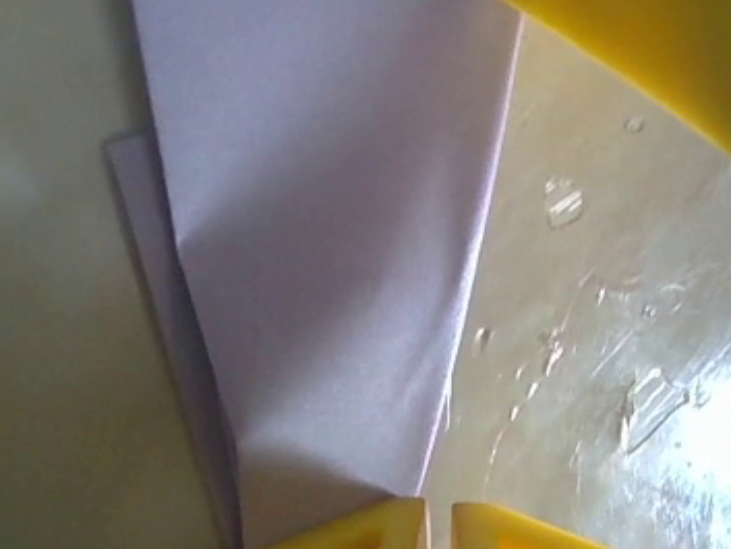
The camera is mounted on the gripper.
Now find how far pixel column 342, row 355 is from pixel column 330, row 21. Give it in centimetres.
3.3 centimetres
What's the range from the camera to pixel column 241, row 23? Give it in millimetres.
About 68 millimetres.
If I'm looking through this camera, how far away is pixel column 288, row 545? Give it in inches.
Roughly 3.2 inches from the viewpoint.
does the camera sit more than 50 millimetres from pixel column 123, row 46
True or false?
true
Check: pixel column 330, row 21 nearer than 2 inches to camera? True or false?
false
